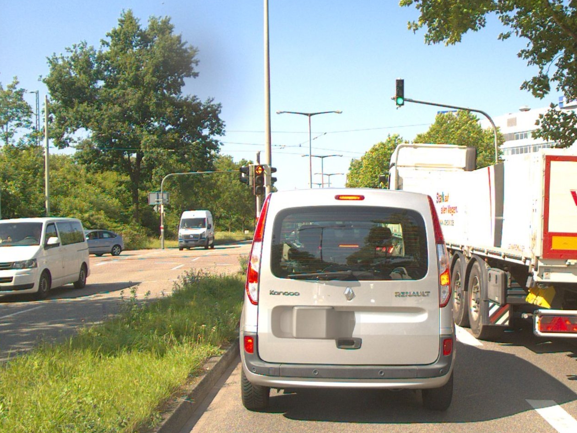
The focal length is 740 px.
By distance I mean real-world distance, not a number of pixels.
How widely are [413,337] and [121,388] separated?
227cm

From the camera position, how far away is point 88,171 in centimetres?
7696

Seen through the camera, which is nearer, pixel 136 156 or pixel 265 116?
pixel 265 116

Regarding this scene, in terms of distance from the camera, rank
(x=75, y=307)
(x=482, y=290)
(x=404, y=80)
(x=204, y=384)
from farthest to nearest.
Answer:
(x=404, y=80)
(x=75, y=307)
(x=482, y=290)
(x=204, y=384)

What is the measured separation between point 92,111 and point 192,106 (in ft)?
30.3

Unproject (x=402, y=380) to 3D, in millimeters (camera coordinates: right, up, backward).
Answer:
(857, -1173, -5542)

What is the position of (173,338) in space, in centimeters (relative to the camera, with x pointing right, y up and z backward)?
(-123, -125, -806)

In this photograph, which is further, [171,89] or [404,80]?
[171,89]

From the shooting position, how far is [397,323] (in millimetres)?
5636

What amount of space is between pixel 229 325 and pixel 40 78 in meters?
67.3

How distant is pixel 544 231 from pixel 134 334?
430cm

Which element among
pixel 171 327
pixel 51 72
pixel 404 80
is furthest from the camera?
pixel 51 72

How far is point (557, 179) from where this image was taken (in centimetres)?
693

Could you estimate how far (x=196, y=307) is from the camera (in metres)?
10.6

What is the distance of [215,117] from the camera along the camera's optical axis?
7593 centimetres

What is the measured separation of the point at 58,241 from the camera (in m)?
18.6

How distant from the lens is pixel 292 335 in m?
5.68

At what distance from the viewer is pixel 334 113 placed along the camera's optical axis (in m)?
60.4

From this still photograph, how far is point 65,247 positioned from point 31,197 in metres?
37.6

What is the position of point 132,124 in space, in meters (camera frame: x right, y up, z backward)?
(-15.29, 8.67, -74.48)

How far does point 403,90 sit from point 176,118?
176 feet

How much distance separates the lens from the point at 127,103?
225ft
